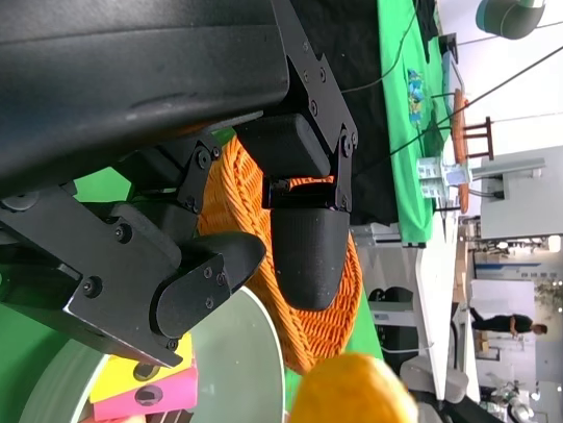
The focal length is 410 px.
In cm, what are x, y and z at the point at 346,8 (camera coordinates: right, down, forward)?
(13.2, -41.3, 81.9)

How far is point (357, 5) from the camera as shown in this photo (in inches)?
31.74

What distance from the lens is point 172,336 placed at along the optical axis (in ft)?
0.320

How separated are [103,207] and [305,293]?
6.8 centimetres

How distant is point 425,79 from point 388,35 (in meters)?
0.331

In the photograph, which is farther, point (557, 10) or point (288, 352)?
point (557, 10)

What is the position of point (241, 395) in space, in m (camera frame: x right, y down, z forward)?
(-0.033, 0.154, 0.342)

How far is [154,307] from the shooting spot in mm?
93

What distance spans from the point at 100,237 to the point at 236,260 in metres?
0.052

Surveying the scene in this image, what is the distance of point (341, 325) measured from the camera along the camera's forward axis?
0.508m

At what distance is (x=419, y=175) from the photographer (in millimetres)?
1006

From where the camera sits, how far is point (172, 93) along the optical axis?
0.070 m

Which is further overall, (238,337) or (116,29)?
(238,337)

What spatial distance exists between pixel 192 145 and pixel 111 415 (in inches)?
8.39

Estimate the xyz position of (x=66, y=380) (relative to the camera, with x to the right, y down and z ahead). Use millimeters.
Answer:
(-105, 82, 201)

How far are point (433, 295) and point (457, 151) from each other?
0.464 m

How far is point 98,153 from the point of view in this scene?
67 mm

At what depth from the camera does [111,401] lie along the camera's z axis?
25.7 cm

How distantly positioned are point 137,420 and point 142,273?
23.1 cm

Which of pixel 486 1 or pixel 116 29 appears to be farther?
pixel 486 1

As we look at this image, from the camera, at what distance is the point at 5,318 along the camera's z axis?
24.4 centimetres

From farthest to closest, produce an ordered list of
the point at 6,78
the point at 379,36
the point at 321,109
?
the point at 379,36 → the point at 321,109 → the point at 6,78

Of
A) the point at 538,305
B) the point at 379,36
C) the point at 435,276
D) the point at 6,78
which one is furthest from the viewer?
the point at 538,305
